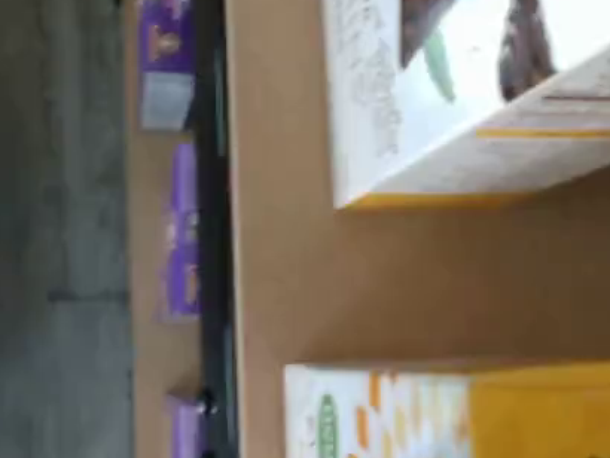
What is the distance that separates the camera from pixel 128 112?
0.950 m

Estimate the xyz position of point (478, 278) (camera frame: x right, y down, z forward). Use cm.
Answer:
(5.2, 1.5, 27.2)

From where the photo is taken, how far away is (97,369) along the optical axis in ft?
3.182

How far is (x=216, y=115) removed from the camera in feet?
0.933

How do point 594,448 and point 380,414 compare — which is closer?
point 594,448

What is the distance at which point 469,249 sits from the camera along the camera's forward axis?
0.273 meters

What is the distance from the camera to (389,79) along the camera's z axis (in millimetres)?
212

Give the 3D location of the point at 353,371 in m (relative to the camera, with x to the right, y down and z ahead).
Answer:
(0.010, 0.029, 0.184)

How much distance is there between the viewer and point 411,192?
0.790 feet

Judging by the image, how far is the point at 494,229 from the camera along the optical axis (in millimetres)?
276

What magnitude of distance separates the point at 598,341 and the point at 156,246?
0.697 meters

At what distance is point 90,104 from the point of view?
101.1cm

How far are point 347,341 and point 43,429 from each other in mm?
767

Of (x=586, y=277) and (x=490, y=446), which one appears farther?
(x=586, y=277)

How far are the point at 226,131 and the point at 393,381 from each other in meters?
0.138

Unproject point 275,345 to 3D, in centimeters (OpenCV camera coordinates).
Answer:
(-0.8, 3.3, 25.6)

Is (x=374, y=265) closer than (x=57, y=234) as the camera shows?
Yes

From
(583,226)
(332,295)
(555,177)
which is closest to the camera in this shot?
(555,177)

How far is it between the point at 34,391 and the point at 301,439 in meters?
0.785

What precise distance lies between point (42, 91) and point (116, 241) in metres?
0.188

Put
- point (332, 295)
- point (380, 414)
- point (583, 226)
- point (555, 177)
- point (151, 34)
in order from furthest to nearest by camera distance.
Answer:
point (151, 34) → point (583, 226) → point (332, 295) → point (555, 177) → point (380, 414)

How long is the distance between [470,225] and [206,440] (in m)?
0.118

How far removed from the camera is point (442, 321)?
10.55 inches
